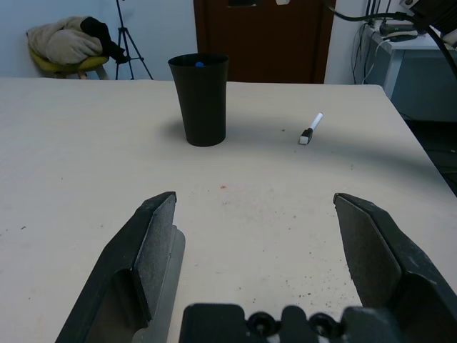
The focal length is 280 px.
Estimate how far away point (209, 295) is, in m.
0.207
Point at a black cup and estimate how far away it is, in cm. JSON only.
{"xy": [199, 100], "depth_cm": 35.3}
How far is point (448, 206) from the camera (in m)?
0.269
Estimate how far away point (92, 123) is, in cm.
49.1
